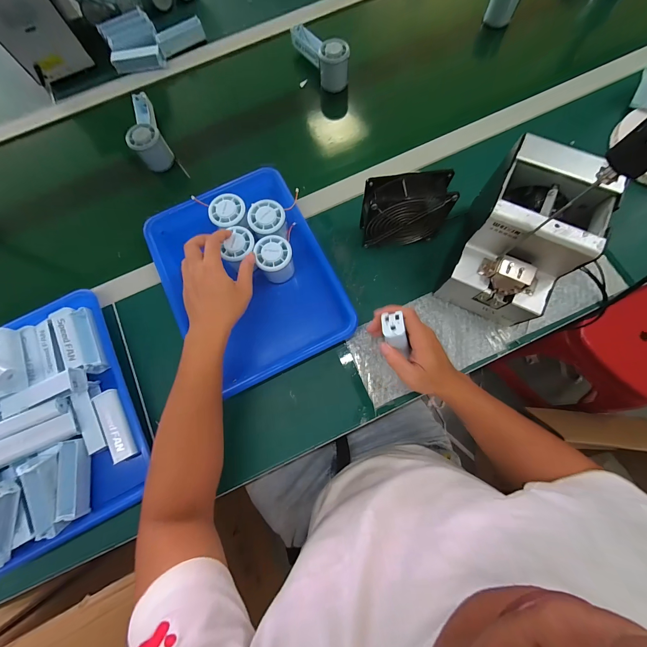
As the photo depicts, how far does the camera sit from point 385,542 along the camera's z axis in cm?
25.7

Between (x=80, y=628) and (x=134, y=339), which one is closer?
(x=80, y=628)

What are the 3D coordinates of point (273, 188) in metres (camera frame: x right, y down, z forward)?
(-0.089, -0.238, 0.494)

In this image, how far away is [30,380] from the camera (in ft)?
1.36

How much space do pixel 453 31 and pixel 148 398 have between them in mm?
1309

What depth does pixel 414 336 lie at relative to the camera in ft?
1.16

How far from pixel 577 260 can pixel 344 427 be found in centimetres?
39.0

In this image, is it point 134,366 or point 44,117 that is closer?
point 134,366

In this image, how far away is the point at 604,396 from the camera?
77.0 cm

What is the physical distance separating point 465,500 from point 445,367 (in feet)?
0.48

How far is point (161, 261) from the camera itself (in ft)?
1.51

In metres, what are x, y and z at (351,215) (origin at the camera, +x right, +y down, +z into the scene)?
(0.050, -0.191, 0.498)

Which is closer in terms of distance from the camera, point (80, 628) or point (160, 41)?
point (80, 628)

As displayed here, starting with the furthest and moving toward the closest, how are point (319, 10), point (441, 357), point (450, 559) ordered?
point (319, 10) → point (441, 357) → point (450, 559)

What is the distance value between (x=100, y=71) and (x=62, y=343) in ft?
2.02

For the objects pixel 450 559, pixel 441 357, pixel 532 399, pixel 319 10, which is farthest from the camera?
pixel 532 399

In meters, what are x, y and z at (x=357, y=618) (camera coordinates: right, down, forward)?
(0.025, 0.217, 0.206)

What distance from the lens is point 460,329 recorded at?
17.14 inches

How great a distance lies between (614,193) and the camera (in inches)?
12.78

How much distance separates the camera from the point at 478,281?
0.37m

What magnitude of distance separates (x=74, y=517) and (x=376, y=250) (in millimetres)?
575

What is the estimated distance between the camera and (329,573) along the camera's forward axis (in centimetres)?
25.4

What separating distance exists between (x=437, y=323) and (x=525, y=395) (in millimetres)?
892
